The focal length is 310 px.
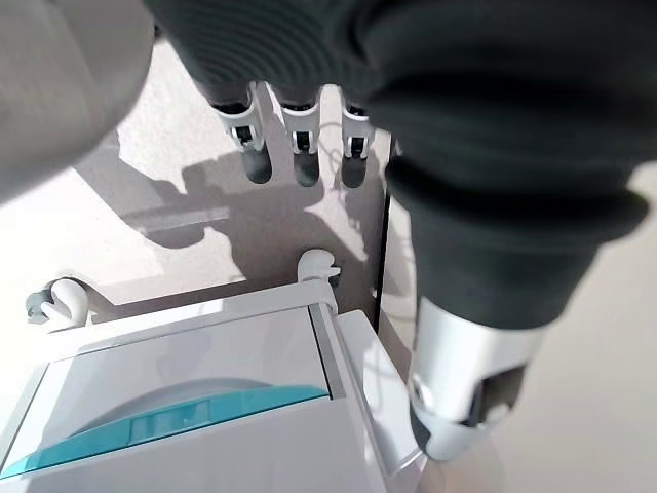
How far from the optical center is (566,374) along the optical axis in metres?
0.370

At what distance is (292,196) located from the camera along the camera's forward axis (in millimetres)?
705

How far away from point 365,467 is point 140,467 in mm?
277

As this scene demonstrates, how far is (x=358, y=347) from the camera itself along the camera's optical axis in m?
0.573

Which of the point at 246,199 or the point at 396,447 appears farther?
the point at 246,199

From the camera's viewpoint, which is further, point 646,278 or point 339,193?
point 339,193

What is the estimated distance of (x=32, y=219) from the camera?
64.2 centimetres

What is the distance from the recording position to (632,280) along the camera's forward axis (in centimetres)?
28.8

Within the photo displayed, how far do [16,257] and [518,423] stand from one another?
97.4cm

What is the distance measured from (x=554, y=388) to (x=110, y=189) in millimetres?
805

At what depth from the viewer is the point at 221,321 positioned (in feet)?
2.016

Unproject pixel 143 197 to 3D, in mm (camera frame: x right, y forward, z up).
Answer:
(-367, 657, 150)

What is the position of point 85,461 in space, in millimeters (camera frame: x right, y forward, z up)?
(-302, 411, -244)

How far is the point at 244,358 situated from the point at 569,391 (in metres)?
0.449

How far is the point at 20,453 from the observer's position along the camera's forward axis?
1.435 feet

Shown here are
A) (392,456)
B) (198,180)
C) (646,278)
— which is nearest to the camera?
(646,278)

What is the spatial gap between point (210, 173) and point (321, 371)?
0.452 meters

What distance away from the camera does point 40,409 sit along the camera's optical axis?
495 millimetres

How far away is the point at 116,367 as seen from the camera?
1.808ft

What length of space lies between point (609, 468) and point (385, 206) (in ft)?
1.862

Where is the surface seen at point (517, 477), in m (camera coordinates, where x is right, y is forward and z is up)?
(0.291, 0.479, -0.308)

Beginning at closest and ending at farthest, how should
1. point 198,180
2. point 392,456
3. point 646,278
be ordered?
point 646,278 < point 392,456 < point 198,180
